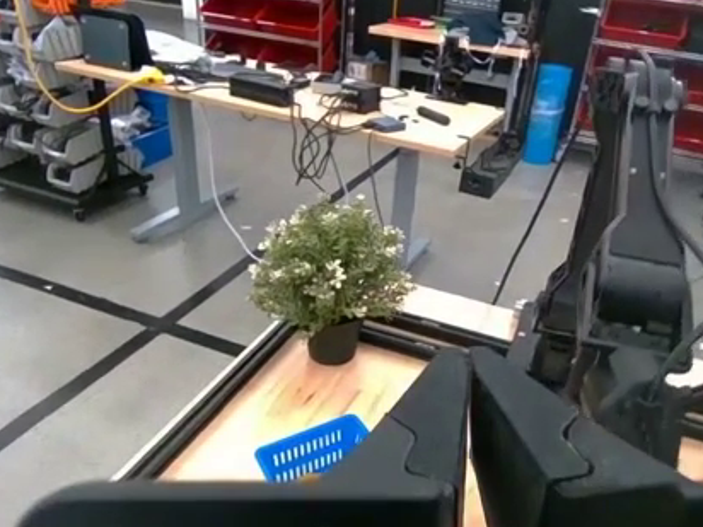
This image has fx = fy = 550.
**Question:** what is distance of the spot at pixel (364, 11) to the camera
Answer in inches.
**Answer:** 203.8 in or so.

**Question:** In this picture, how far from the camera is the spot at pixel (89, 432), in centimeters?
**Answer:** The depth is 179.9 cm.

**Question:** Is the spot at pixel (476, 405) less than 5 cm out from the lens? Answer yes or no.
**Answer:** No

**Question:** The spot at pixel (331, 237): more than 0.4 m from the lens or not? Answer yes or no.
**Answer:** Yes

